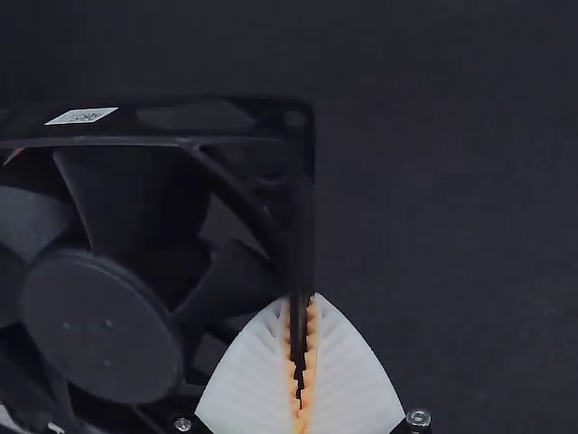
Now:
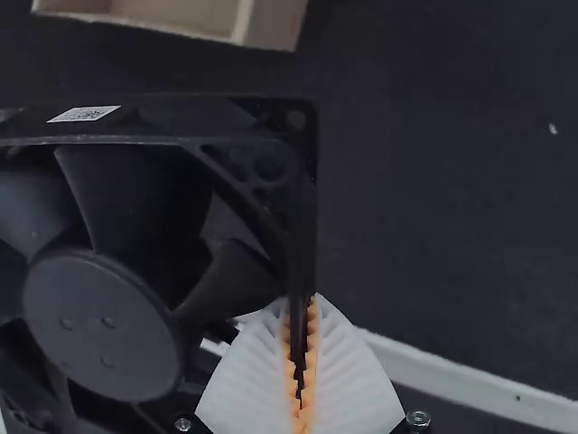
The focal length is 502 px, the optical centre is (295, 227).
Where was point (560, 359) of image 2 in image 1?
out of view
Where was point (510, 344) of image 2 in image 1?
out of view
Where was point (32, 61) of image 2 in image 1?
out of view
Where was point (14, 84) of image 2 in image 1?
out of view
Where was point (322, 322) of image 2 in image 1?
moved
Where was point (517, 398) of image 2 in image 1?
out of view
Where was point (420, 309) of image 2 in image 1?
out of view
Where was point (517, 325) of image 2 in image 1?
out of view
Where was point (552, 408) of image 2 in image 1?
out of view
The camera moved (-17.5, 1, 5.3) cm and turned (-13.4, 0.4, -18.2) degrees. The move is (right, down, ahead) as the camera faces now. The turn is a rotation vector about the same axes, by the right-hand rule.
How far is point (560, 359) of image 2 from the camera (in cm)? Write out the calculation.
In image 1: out of view, so can't triangulate
Estimated depth ≈ 31.6 cm
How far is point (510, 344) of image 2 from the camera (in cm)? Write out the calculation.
In image 1: out of view, so can't triangulate
Estimated depth ≈ 32.7 cm
